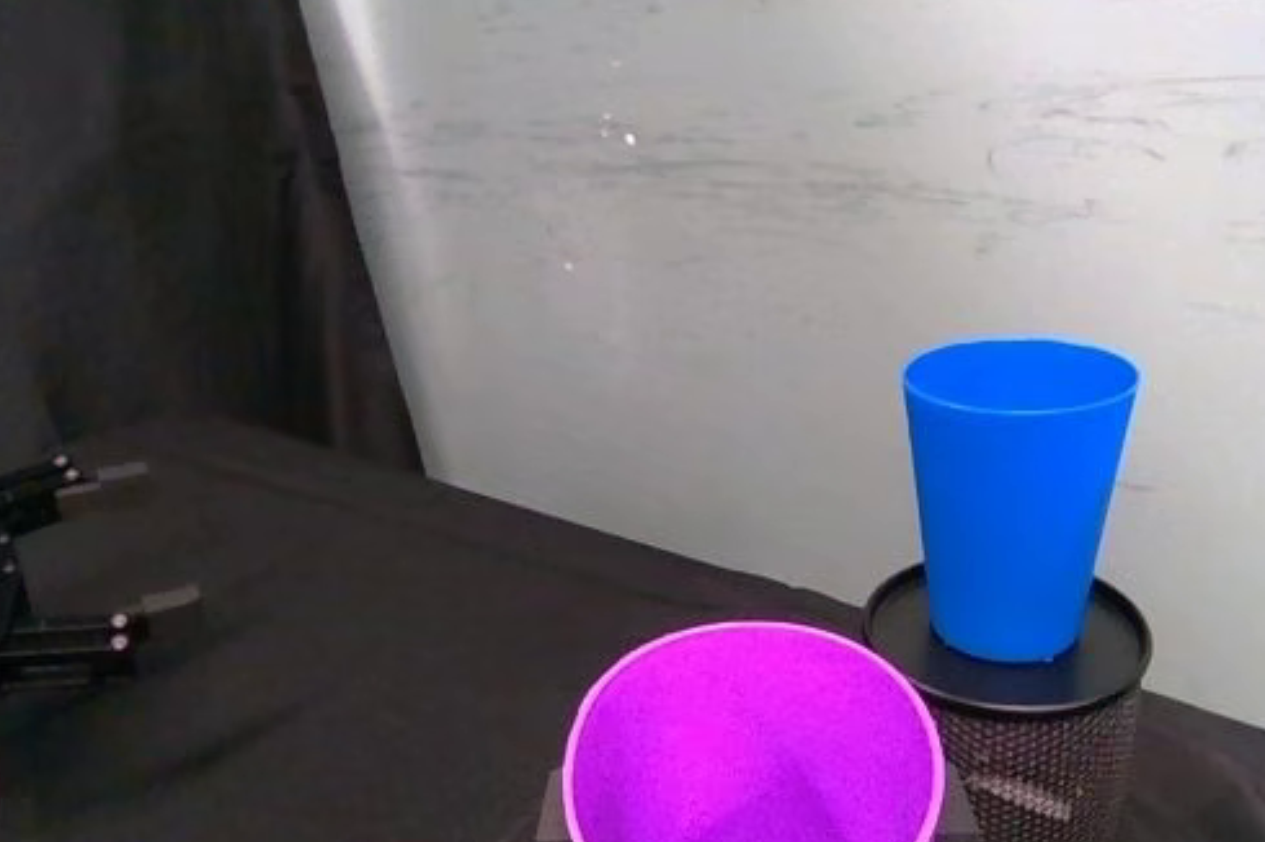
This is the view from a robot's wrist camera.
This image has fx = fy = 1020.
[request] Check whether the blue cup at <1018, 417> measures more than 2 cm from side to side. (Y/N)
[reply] Y.
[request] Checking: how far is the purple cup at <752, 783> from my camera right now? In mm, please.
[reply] 170 mm.
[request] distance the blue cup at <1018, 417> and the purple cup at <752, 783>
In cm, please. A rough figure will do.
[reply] 13 cm.
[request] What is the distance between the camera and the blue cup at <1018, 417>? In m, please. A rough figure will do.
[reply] 0.26 m.
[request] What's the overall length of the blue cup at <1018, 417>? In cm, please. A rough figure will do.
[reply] 10 cm.
